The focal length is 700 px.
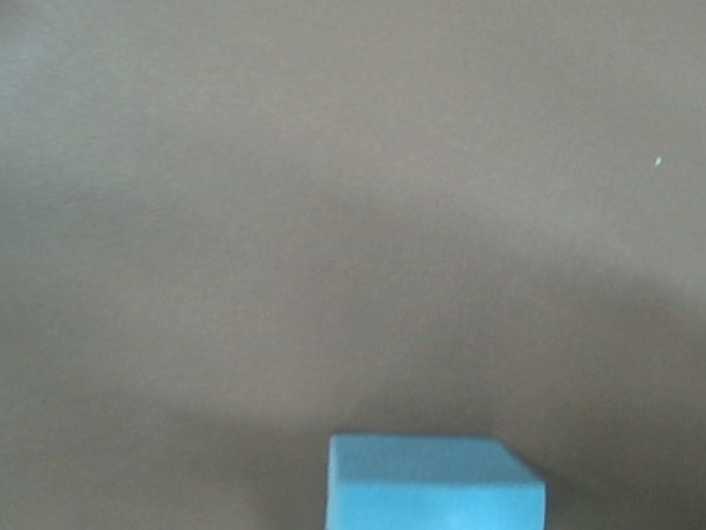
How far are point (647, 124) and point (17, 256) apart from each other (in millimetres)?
222

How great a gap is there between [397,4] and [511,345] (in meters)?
0.123

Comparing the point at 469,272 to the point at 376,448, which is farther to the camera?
the point at 469,272

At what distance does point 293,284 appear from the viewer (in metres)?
0.241

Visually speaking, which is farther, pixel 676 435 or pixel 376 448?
pixel 676 435

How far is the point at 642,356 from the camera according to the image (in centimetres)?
24.7

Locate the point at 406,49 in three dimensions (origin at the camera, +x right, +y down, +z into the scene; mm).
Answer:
(19, -73, 243)

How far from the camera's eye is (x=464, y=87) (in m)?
0.244

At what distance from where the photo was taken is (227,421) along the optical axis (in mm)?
240

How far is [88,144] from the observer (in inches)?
9.38

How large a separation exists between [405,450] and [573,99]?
0.441ft

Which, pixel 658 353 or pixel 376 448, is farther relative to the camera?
pixel 658 353

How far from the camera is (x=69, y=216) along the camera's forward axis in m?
0.238

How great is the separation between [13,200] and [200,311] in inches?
2.80

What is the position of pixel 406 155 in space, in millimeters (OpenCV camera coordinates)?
(19, -37, 243)

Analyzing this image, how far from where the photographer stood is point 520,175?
245 mm

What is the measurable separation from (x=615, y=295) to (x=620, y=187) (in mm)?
38

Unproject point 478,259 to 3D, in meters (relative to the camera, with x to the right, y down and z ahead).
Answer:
(0.044, -0.002, 0.244)

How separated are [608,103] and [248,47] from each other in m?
0.125

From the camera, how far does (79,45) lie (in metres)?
0.238

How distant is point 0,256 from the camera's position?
0.237 metres
